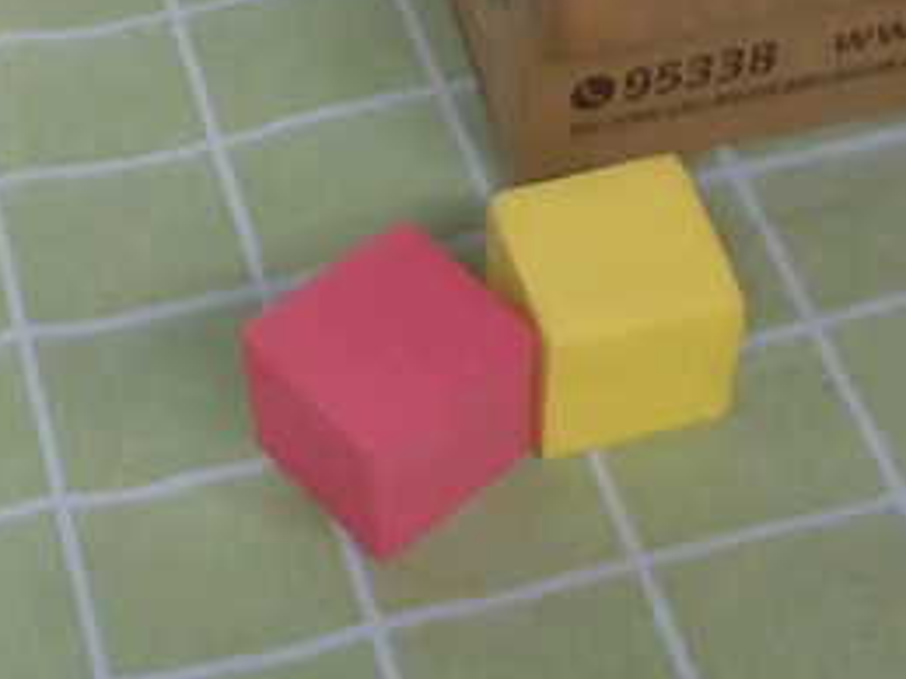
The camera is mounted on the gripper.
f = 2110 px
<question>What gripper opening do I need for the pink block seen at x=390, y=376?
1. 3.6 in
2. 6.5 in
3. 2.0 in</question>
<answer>3</answer>
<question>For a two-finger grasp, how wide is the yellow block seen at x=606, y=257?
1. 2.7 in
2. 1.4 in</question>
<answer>2</answer>
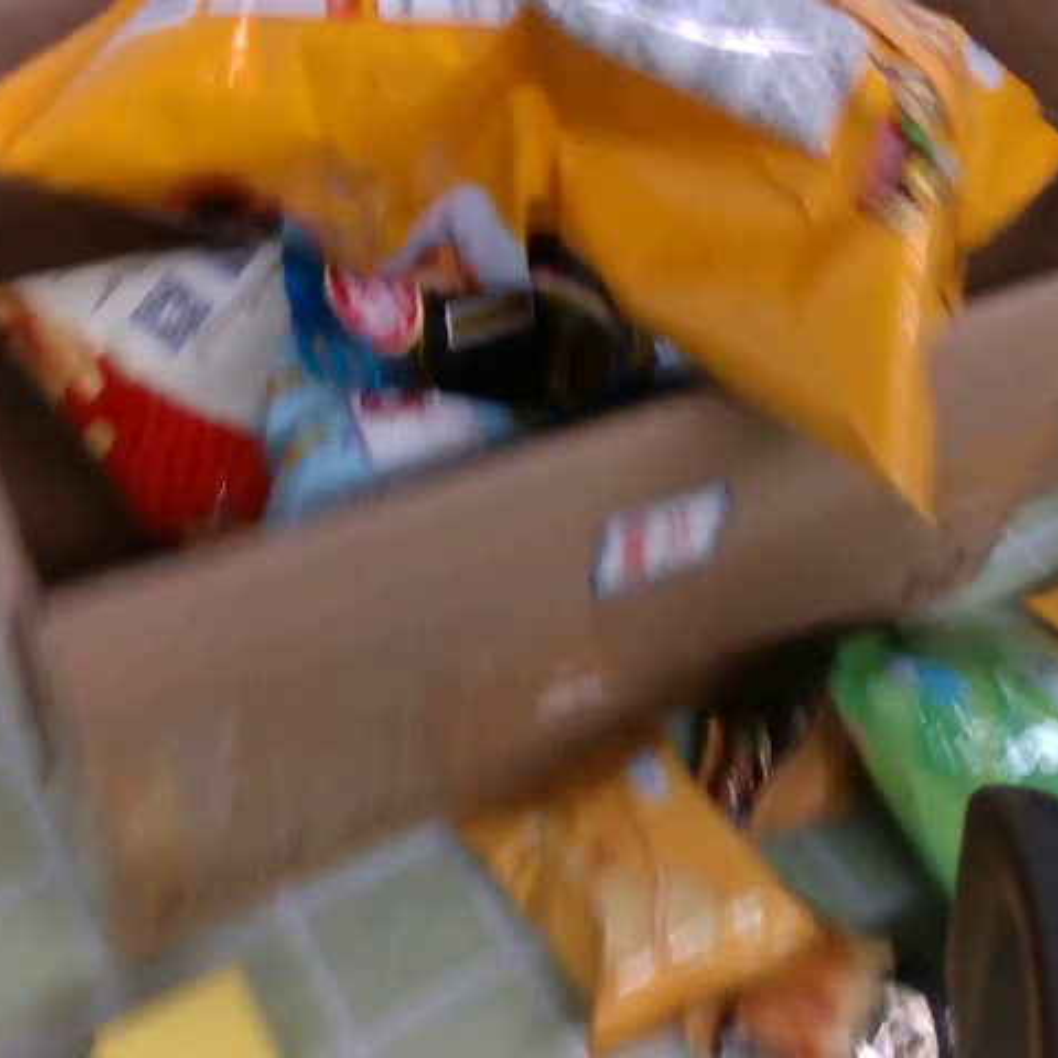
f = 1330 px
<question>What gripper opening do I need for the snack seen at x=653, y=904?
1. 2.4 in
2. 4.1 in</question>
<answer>1</answer>
